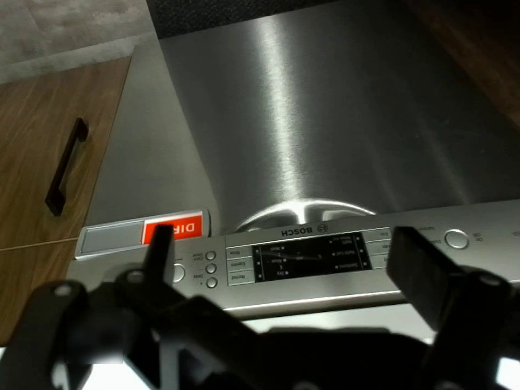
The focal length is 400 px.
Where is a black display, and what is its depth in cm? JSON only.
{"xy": [330, 254], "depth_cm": 42.8}
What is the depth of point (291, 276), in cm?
42.3
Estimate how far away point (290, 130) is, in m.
0.606
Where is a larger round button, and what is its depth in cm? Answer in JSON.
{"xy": [456, 236], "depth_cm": 41.2}
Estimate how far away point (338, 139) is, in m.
0.569
